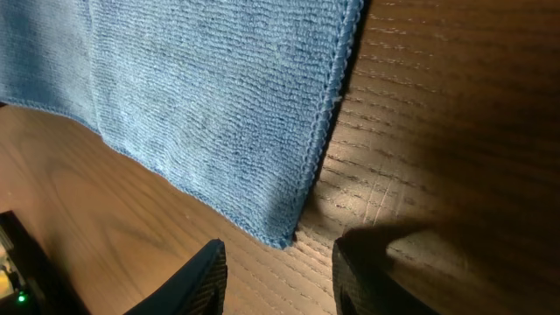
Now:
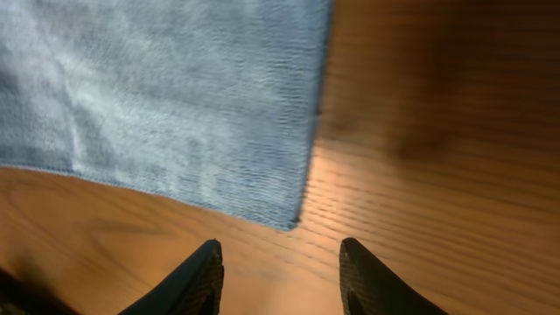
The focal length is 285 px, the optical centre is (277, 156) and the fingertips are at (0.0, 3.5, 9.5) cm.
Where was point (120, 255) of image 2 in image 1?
[125, 259]
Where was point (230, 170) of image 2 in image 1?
[223, 156]
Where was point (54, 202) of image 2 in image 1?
[81, 190]
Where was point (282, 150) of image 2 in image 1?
[285, 137]
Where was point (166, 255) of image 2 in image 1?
[164, 271]
